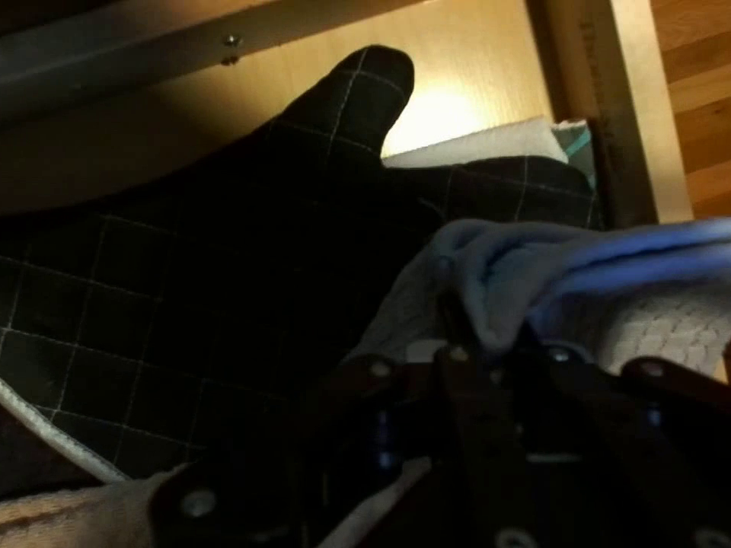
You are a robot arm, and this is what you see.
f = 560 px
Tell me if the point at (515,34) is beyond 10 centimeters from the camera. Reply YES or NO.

YES

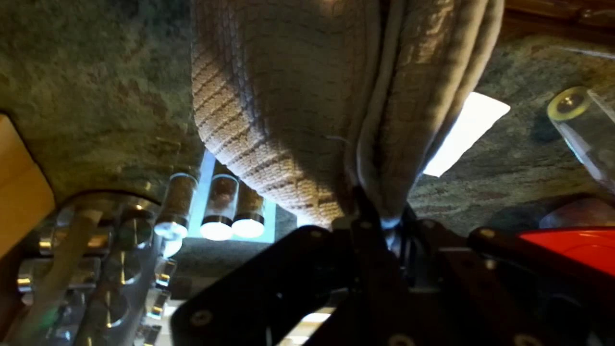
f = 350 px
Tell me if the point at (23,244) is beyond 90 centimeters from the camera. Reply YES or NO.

NO

